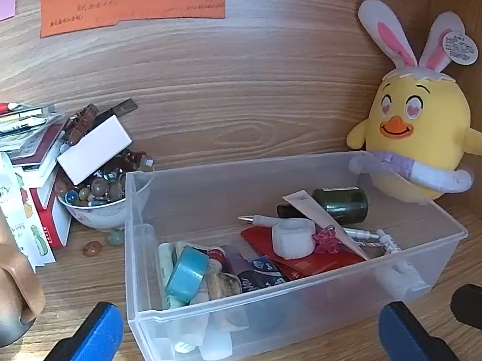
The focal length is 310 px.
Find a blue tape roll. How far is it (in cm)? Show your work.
Position in the image: (190, 267)
Endpoints: (175, 298), (199, 250)
Span in the image = √((199 - 175)² + (298 - 250)²) = 54 px
Real span ≈ 3.7 cm
Depth = focal length × real span / span in the image = 310 × 3.7 / 54 = 21.2 cm
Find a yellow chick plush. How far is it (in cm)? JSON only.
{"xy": [416, 132], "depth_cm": 31.7}
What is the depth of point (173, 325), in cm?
15.2
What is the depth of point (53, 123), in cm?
24.5
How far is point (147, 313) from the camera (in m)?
0.144
